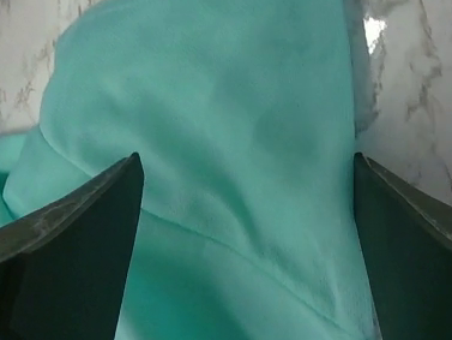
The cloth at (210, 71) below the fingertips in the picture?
No.
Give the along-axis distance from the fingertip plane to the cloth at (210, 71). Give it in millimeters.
Approximately 39 mm.
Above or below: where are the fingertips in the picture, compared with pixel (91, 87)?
Below.
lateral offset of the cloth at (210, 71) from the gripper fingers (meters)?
0.013 m left.
